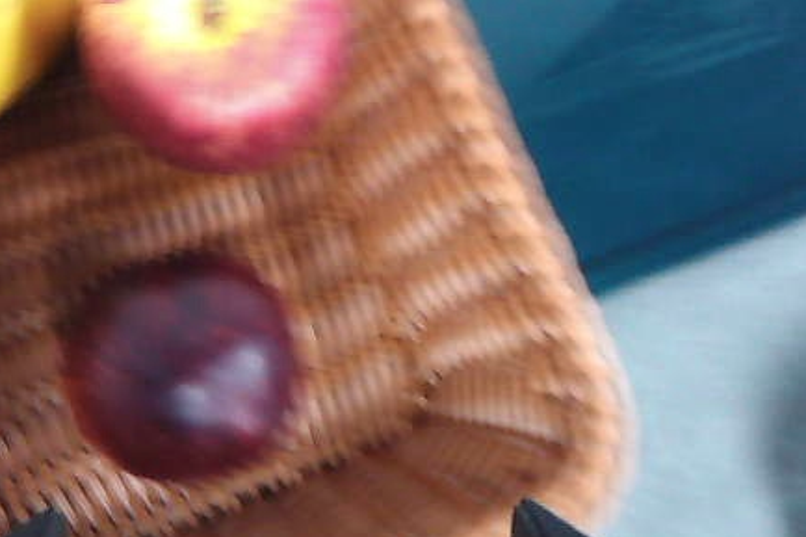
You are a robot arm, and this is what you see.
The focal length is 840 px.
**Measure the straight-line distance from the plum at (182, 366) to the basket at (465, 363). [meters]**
roughly 0.096 m

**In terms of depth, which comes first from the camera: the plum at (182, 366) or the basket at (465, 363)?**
The plum, by the look of it.

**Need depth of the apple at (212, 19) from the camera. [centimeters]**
It's roughly 20.4 cm from the lens.

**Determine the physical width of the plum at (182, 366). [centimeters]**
roughly 5.7 cm

